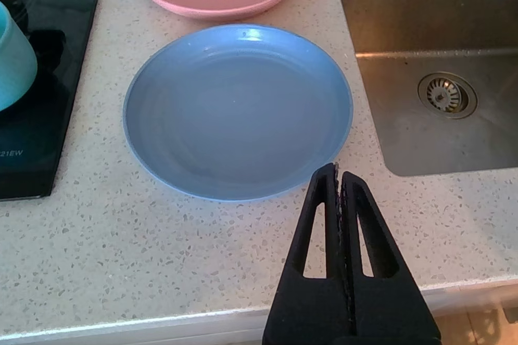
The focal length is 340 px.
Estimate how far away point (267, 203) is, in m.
0.272
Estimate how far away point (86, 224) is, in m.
0.251
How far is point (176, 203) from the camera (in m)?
0.265
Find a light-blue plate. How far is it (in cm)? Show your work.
Position in the image: (237, 110)
Edges: (122, 117), (352, 108)
Apparent size = sqrt((352 - 122)^2 + (117 - 108)^2) = 230 px
True size ≈ 19.2 cm
Depth = focal length * true size / apparent size = 340 * 19.2 / 230 = 28.4 cm
